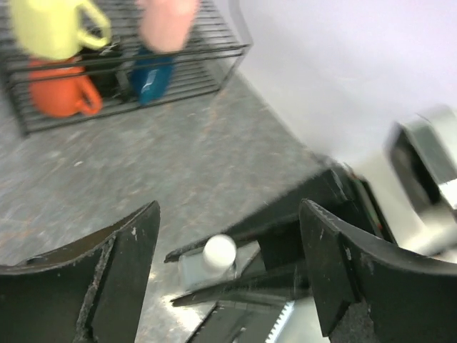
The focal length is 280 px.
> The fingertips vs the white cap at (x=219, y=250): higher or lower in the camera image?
higher
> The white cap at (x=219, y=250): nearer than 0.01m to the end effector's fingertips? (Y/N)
N
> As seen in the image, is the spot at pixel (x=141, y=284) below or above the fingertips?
below
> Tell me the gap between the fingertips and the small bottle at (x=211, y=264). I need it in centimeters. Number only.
3.0
